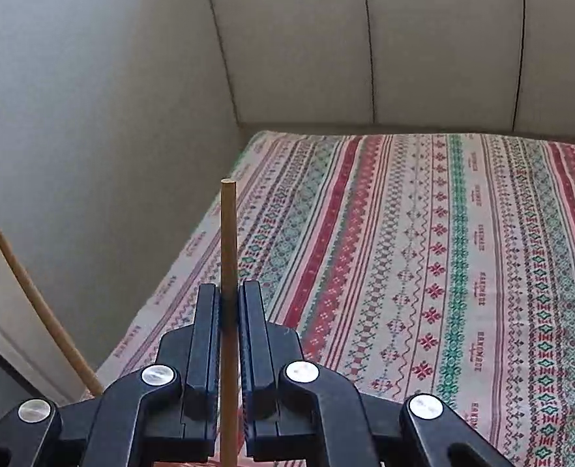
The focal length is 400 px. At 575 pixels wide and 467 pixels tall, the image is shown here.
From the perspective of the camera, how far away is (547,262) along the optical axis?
36.8cm

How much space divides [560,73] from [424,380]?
0.947 meters

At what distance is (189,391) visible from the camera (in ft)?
0.275

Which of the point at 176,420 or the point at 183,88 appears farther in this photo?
the point at 183,88

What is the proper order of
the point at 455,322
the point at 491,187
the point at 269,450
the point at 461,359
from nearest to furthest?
1. the point at 269,450
2. the point at 461,359
3. the point at 455,322
4. the point at 491,187

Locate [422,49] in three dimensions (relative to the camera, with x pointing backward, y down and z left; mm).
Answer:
(-884, -445, -352)

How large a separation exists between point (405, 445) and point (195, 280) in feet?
1.192

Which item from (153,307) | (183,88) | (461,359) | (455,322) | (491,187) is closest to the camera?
(461,359)

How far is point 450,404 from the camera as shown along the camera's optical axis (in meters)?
0.285

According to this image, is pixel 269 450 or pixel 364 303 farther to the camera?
pixel 364 303

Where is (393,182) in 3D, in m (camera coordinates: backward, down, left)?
(-0.498, -0.062, -0.137)

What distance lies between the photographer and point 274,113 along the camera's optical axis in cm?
112.0

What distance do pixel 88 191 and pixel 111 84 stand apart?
7.58 inches

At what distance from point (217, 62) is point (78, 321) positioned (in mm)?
753

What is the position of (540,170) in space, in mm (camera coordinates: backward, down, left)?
(-470, -75, -353)

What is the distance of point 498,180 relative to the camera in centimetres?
47.5

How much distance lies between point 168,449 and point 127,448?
1.3 cm

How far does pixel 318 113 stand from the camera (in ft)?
3.570

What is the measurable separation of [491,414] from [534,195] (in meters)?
0.296

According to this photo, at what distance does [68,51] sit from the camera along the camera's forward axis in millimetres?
495

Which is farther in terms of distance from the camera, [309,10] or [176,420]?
[309,10]

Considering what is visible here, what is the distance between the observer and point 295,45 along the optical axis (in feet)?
3.142

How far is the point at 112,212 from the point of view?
0.661 m
